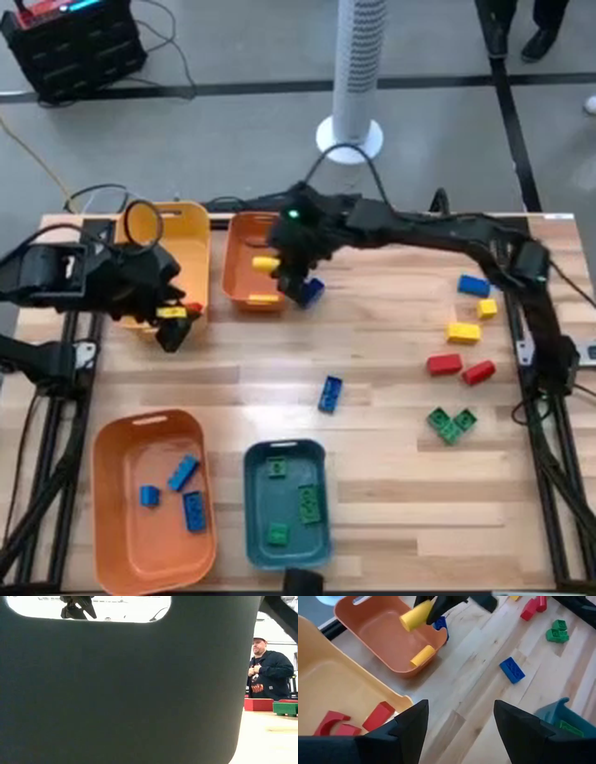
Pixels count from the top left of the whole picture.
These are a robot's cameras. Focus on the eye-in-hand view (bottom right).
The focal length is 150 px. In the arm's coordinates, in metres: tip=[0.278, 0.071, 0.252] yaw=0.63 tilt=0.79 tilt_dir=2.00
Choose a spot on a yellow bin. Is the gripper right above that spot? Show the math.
Yellow bin: pixel (326, 689)
Going straight down, the gripper lands at: (432, 735)
Error right in the image ≈ -0.224 m
Error up in the image ≈ 0.084 m
Image right, in the arm's axes = (cos(yaw), sin(yaw)) = (cos(0.63), sin(0.63)) = (0.808, 0.589)
Image up, in the arm's axes = (-sin(yaw), cos(yaw)) = (-0.589, 0.808)
Move = error right × image right + error up × image up = -0.224 × (0.808, 0.589) + 0.084 × (-0.589, 0.808) = (-0.230, -0.064) m
New position = tip + move = (0.278, 0.071) + (-0.230, -0.064) = (0.048, 0.007) m
Distance to move = √((-0.230)² + (-0.064)²) = 0.239 m
Lined up (within 0.02 m)? 0.239 ≥ 0.02, so no
